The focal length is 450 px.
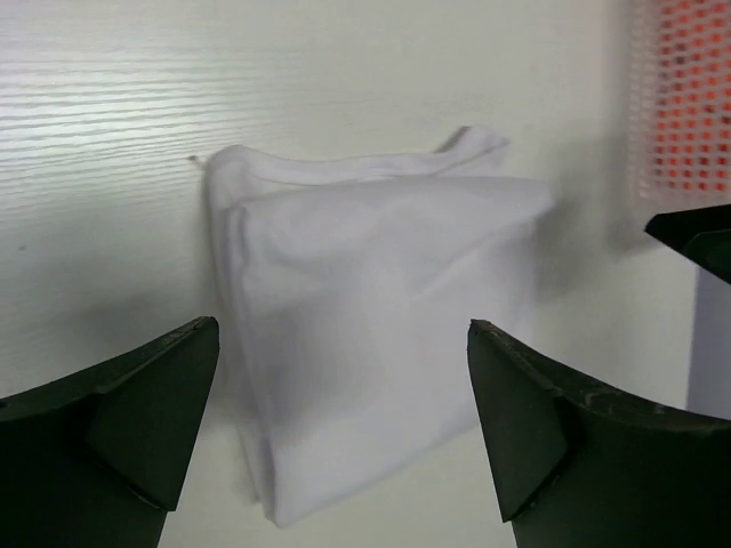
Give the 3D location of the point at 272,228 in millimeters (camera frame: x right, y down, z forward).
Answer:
(-46, -27, 245)

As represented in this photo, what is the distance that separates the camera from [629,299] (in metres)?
0.489

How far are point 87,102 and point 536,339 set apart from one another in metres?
0.383

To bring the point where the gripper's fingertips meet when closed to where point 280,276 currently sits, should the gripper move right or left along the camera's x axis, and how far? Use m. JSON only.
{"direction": "left", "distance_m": 0.038}

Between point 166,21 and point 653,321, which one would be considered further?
point 653,321

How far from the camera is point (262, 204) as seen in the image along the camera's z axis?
243mm

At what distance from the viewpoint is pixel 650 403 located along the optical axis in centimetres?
7.8

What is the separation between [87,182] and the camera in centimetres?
20.8

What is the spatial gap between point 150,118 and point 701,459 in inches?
9.36

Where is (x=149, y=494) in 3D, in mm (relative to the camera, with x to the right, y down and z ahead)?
(-48, 50, 102)

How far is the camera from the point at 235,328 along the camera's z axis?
0.831 feet

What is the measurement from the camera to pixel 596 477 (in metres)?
0.068

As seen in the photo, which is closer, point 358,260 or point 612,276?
point 358,260

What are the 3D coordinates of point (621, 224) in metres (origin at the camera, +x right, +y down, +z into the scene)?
(0.270, -0.055, 0.452)

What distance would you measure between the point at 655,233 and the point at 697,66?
18.8 cm

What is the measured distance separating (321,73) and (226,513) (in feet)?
0.896

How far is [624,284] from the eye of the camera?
476 mm

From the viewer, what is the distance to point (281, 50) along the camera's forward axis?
0.795 feet

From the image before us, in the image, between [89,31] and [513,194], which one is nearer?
[89,31]

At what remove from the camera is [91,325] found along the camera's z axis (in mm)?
220

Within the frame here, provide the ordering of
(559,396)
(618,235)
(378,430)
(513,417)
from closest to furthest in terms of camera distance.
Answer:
(559,396)
(513,417)
(378,430)
(618,235)

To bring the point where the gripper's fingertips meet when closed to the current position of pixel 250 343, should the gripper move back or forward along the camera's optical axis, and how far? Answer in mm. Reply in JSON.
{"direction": "forward", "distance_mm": 105}

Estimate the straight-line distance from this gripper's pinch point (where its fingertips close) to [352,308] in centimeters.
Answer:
14.4

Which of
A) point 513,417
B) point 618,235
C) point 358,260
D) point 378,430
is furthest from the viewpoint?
point 618,235

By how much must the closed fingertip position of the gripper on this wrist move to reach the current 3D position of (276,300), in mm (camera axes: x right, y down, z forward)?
(-40, -4, 106)

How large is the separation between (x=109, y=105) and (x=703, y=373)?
788 mm

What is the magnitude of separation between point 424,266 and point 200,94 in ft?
0.595
